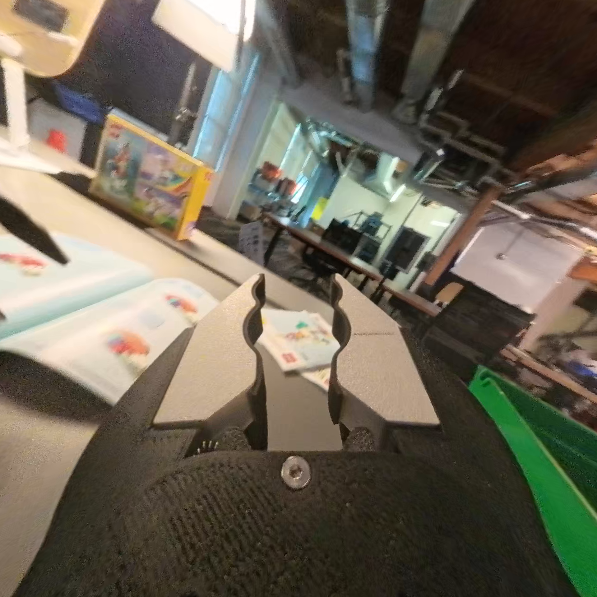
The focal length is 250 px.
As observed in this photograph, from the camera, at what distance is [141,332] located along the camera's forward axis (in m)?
0.202

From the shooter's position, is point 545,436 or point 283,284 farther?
point 283,284

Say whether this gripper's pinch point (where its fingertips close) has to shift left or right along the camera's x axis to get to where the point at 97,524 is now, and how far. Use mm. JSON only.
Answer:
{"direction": "left", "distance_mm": 37}

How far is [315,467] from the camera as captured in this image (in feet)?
0.167

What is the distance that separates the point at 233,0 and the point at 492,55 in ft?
13.333

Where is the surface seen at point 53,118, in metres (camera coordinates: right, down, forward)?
(-2.017, -1.489, 2.066)

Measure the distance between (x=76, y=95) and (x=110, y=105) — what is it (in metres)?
0.201

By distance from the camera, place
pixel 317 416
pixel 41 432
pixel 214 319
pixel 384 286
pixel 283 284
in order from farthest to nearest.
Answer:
1. pixel 384 286
2. pixel 283 284
3. pixel 317 416
4. pixel 41 432
5. pixel 214 319

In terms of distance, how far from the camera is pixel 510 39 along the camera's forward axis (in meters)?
2.698

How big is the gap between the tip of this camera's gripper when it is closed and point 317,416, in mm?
150

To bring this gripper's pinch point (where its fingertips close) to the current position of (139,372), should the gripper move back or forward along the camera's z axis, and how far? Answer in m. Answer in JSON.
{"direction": "forward", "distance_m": 0.023}

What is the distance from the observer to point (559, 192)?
3322 millimetres

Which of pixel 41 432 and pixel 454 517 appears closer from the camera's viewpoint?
pixel 454 517

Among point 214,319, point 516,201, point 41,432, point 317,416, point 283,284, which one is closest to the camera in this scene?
point 214,319

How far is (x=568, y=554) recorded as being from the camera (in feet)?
0.362

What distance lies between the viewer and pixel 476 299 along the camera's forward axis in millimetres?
1642

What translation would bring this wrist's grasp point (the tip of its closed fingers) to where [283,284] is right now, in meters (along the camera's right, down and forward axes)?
(-0.033, -0.016, 0.389)

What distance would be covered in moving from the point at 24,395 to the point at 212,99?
16.986 ft

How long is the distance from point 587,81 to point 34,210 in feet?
15.708

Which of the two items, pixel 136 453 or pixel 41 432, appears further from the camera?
pixel 41 432

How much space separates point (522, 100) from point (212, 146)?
4.503 meters

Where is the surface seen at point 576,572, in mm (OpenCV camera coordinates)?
(116, 115, 105)

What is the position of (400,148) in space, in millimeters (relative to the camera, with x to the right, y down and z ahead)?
(1750, -2591, 4317)

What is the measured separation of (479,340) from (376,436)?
207.9 centimetres

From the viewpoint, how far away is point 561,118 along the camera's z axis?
301.2cm

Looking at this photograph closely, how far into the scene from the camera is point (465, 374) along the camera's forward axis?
179.7 centimetres

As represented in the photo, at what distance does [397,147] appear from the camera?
14.204ft
